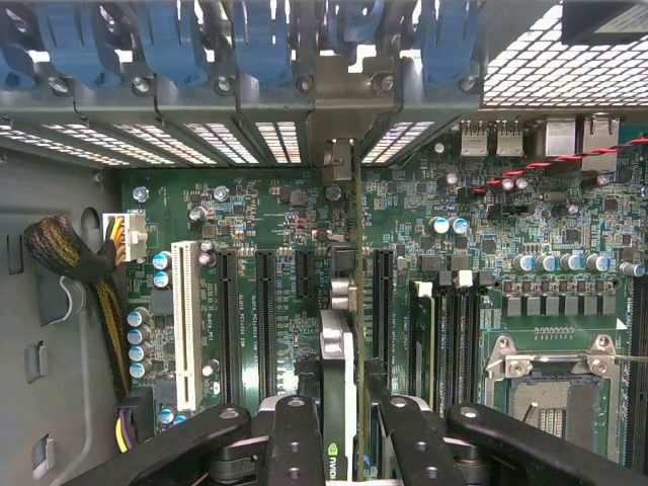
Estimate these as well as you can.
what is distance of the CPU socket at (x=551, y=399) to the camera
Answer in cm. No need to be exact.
about 22 cm
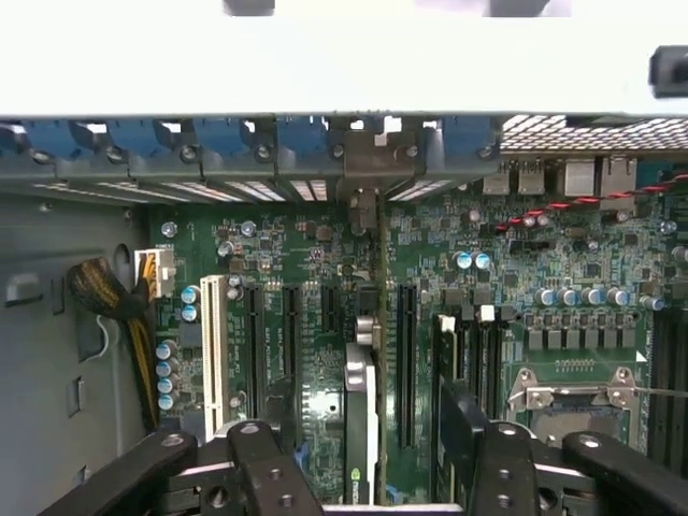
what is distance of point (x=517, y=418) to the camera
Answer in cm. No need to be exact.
about 24 cm
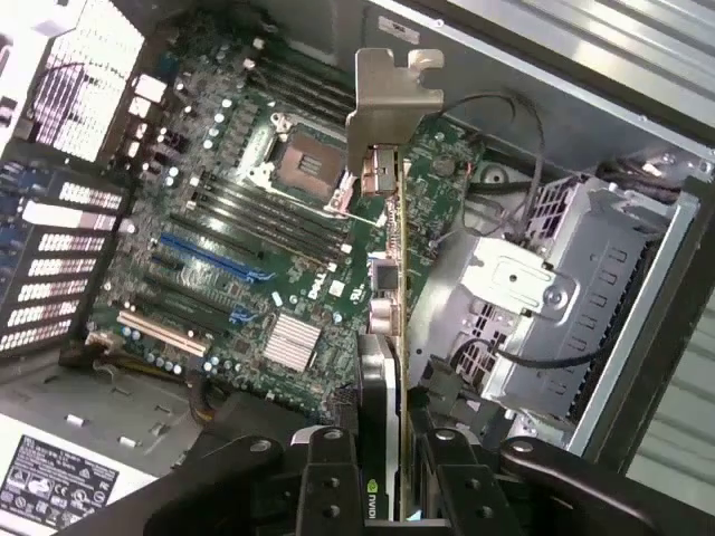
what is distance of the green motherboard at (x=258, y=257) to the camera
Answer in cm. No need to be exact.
about 41 cm
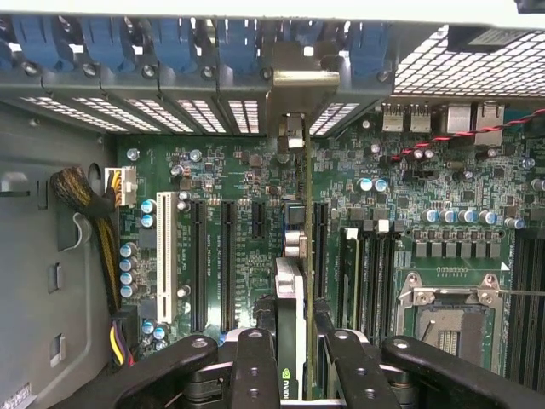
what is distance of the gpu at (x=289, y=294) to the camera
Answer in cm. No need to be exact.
about 14 cm
